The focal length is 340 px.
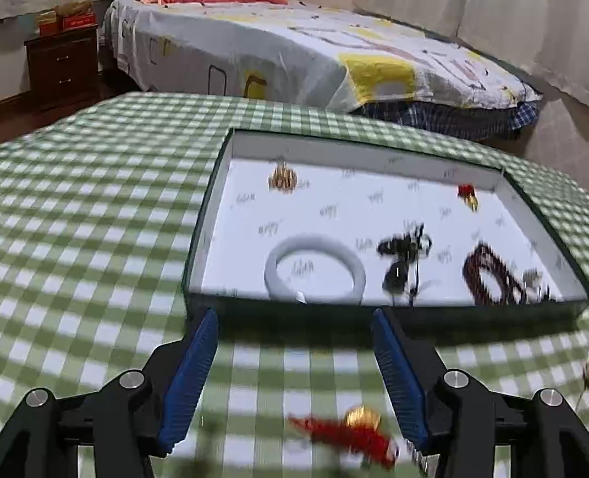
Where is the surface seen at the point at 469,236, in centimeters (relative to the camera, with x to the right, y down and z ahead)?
(17.0, -0.2, 29.9)

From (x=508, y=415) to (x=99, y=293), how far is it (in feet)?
0.746

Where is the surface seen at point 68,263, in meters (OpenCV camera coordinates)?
(-0.167, 0.020, 0.210)

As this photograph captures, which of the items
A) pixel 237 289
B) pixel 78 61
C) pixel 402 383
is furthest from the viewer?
pixel 78 61

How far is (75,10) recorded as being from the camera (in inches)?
53.29

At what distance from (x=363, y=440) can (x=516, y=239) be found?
0.277 metres

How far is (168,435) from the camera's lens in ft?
0.212

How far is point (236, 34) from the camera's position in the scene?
70.6cm

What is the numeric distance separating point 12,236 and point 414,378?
0.308 metres

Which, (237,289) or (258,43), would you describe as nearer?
(237,289)

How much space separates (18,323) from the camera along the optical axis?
0.538 ft

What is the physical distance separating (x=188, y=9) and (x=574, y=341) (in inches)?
64.01

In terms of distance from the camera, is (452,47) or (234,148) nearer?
(234,148)

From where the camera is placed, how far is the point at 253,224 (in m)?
0.270

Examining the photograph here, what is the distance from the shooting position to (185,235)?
252 mm

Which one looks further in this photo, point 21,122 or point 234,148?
point 21,122

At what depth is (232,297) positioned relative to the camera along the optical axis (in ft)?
0.569

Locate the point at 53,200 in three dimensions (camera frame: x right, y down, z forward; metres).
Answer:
(-0.226, -0.034, 0.257)

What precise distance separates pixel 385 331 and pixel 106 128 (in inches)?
17.70

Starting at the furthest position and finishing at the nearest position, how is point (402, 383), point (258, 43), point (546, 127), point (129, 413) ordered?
point (546, 127) → point (258, 43) → point (402, 383) → point (129, 413)

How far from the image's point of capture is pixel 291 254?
25.0 centimetres

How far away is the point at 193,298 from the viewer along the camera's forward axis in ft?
0.576

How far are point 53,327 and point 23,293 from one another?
4.4 cm
